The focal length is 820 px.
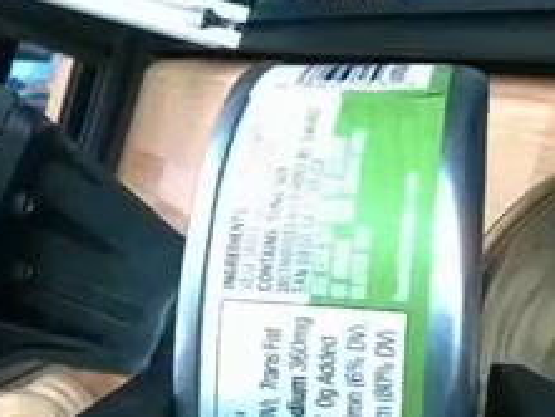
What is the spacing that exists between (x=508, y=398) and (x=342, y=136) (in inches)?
1.44

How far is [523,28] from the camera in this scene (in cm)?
23.1

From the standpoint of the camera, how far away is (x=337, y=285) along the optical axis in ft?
0.269

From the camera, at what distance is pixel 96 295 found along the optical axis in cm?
16.3

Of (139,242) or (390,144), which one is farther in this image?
(139,242)

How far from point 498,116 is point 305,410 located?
169mm

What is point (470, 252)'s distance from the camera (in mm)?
82

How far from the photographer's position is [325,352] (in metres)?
0.082

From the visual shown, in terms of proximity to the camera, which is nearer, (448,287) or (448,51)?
(448,287)

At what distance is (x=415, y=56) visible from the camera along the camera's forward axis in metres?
0.268

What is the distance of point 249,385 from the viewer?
0.083 m

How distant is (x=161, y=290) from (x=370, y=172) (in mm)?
90

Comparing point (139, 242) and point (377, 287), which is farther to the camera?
point (139, 242)

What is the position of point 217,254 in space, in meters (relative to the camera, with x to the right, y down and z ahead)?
(-0.006, 0.005, 0.086)

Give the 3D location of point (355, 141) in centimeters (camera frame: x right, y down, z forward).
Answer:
(0.8, -0.7, 8.7)

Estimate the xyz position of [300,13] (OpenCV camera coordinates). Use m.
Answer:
(0.009, -0.078, 0.333)

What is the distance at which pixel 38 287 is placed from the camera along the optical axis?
0.526 feet

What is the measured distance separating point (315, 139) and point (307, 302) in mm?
18

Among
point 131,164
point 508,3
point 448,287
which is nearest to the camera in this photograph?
point 448,287

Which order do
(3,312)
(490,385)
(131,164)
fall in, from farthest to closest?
(131,164)
(3,312)
(490,385)

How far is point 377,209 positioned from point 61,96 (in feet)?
1.581

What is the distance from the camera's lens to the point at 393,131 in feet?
0.286
